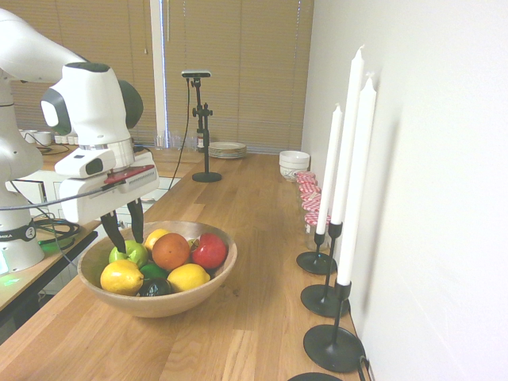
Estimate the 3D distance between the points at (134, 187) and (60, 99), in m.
0.195
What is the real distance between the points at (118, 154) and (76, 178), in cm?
7.7
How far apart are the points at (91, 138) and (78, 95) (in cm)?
6.9
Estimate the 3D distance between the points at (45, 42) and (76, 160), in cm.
33.7
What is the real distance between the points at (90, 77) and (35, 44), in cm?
27.1
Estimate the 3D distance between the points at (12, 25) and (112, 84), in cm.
33.3
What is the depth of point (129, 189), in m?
0.604
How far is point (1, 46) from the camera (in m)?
0.627
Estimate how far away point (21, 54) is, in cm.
63.5
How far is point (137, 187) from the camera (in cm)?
62.2
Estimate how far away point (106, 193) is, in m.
0.559
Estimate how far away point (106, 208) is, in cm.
56.3
